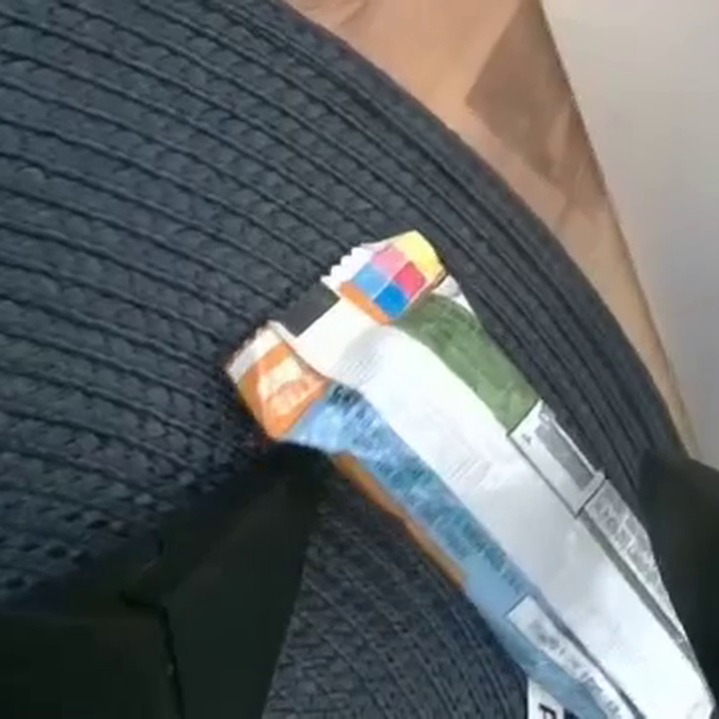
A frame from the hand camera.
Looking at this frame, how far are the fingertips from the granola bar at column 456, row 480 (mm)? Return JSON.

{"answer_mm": 13}

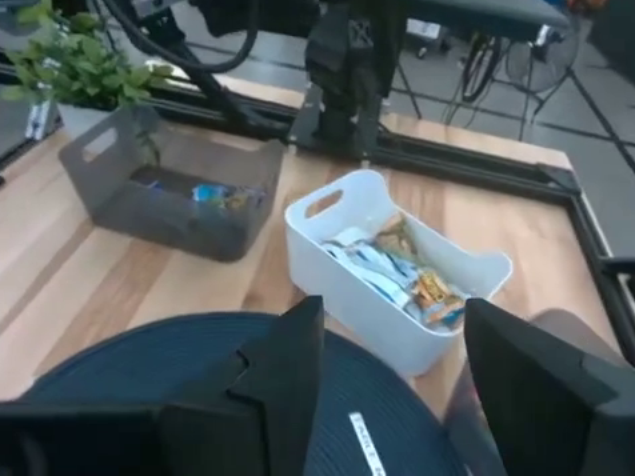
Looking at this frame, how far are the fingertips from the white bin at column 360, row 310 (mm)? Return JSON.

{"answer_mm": 283}

